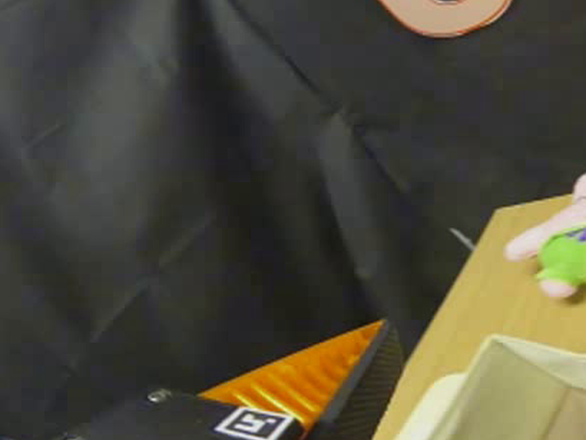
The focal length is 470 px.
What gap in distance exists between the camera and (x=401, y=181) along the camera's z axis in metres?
1.102

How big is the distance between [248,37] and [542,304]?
2.778 feet

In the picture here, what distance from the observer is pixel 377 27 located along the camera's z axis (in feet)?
2.831

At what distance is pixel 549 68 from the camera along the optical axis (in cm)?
67.2

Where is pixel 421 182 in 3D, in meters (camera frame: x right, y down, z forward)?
(0.304, -0.101, 1.075)

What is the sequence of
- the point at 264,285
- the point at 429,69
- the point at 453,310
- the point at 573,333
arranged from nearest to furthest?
the point at 573,333 → the point at 453,310 → the point at 429,69 → the point at 264,285

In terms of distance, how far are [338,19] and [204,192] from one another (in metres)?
0.490

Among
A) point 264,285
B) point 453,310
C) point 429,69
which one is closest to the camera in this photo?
point 453,310

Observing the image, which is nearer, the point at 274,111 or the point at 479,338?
the point at 479,338

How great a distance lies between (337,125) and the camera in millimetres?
1049

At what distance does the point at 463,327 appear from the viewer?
640mm

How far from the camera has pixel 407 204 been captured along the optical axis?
112.1 centimetres

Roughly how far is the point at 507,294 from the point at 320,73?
67.9 centimetres

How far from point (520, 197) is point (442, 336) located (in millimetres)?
458

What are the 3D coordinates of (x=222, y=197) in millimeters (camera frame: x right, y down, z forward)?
(-148, -49, 971)

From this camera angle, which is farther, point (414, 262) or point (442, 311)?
point (414, 262)

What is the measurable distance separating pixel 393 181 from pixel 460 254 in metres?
0.294

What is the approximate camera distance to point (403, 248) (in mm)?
1133

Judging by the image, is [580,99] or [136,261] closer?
[580,99]

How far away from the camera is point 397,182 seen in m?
1.111

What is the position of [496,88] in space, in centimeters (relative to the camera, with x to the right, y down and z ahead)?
(36.6, -28.3, 77.7)

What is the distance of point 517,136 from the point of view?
0.821m

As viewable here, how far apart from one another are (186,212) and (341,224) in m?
0.385
